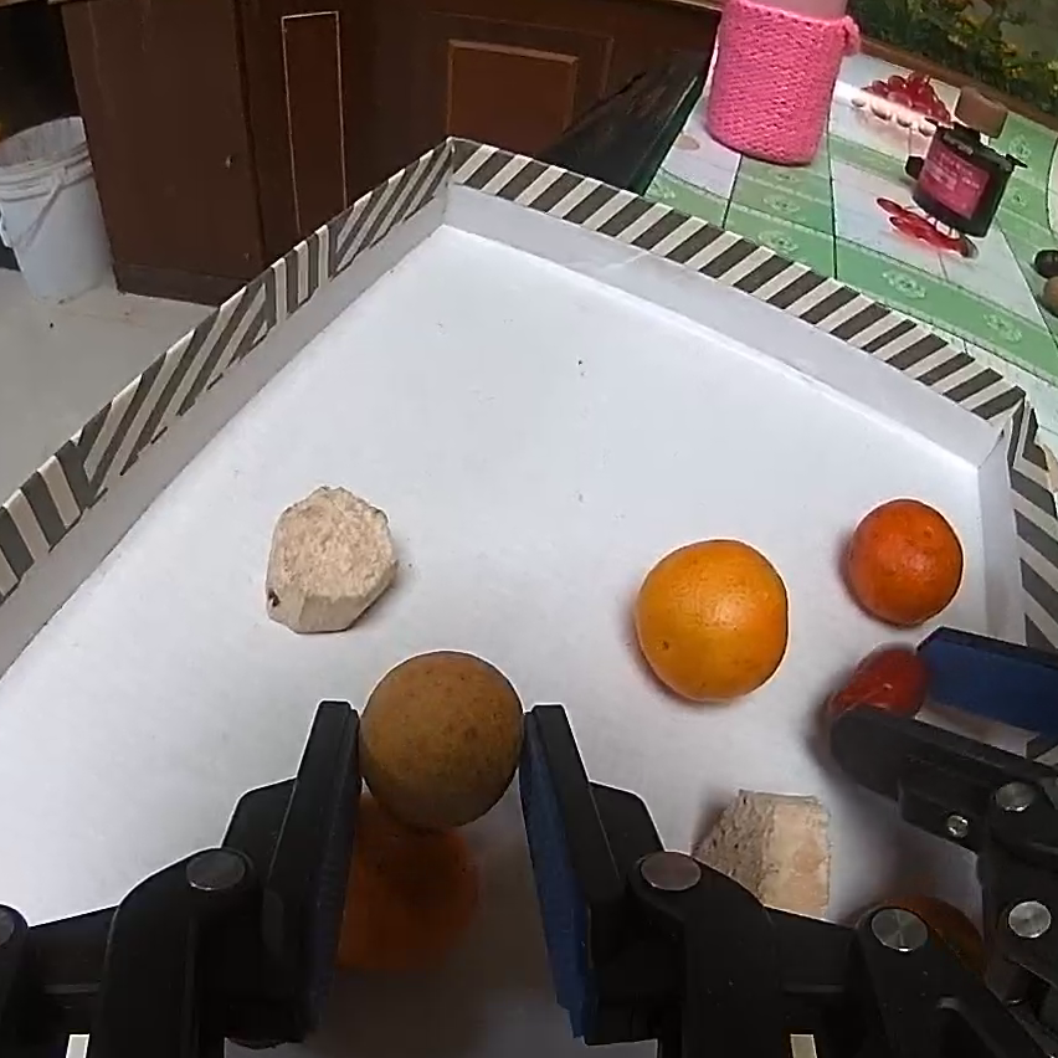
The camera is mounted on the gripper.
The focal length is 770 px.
Sweeping a ruler's edge top-to-bottom across the picture, which object does it meet first, the small orange at (710, 614) or the pink knitted bottle at (787, 30)? -> the pink knitted bottle
To move the round brown fruit at (442, 720) onto the spot of the small orange at (710, 614) by the shortest path, which way does it go in the image, left or right? -> right
If a person described the pink knitted bottle at (787, 30) as being to the left of the round brown fruit at (442, 720) here, did they make an error? -> yes
